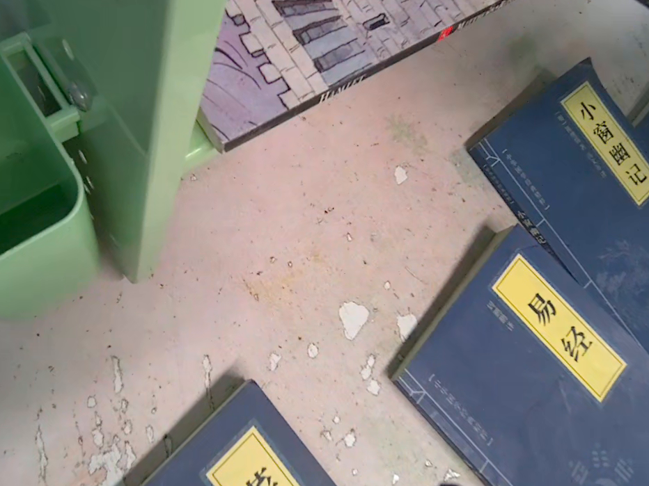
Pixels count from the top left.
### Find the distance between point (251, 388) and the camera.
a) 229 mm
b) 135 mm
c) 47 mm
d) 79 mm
a) 229 mm

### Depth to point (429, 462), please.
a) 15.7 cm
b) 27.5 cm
b) 27.5 cm

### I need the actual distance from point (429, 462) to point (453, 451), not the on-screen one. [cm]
1.7 cm.

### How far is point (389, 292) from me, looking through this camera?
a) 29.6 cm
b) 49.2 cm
a) 29.6 cm

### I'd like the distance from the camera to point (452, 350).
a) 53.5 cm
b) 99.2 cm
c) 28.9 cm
c) 28.9 cm

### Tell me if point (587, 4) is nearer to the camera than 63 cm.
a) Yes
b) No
a) Yes

